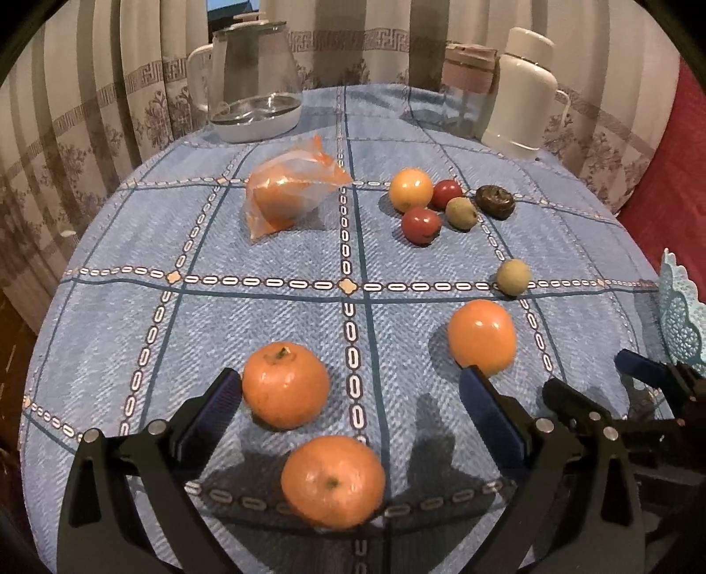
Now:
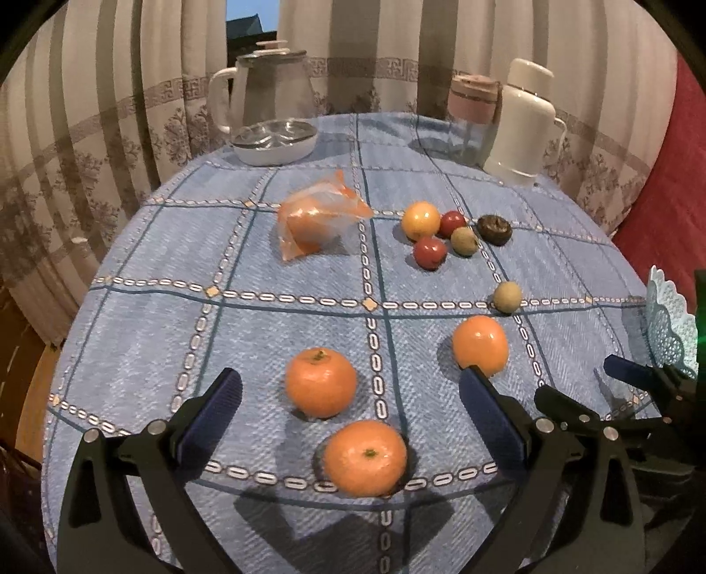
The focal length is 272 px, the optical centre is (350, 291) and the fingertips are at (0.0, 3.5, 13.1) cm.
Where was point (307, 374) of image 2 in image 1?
[267, 377]
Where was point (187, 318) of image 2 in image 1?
[145, 308]
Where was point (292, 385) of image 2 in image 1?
[250, 388]
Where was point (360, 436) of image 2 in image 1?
[325, 458]
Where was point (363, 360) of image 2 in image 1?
[337, 355]
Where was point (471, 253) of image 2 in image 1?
[469, 227]
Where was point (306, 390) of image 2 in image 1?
[265, 397]
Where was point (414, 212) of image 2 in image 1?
[402, 180]
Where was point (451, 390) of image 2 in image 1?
[445, 392]
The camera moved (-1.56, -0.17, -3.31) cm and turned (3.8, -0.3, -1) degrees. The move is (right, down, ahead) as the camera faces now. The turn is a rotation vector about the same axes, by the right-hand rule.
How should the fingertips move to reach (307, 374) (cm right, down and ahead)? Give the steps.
Same point in image 1: (267, 377)
Lens distortion: too large to triangulate
Estimated depth ≈ 13.2 cm
Right of the camera ≈ -2.2 cm
Down from the camera ≈ 4.2 cm
From the fingertips = (right, down, depth) - fingertips = (-2.2, 4.2, 13.2) - (0.0, 3.5, 13.1) = (-2.2, 0.7, 0.1) cm
Between the fingers? maybe
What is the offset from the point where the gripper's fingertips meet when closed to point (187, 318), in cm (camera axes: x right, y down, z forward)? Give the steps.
Same point in image 1: (145, 308)
Lens distortion: too large to triangulate
Estimated depth ≈ 18.0 cm
Right of the camera ≈ -12.4 cm
Down from the camera ≈ 2.1 cm
From the fingertips = (right, down, depth) - fingertips = (-12.4, 2.1, 18.0) - (0.0, 3.5, 13.1) = (-12.4, -1.4, 4.9) cm
Between the fingers? no
